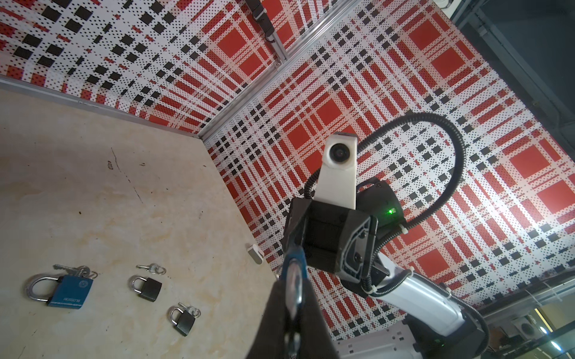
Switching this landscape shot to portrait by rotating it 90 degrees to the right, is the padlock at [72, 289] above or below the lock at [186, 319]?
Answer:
above
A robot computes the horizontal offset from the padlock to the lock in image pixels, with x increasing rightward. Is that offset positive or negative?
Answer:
positive
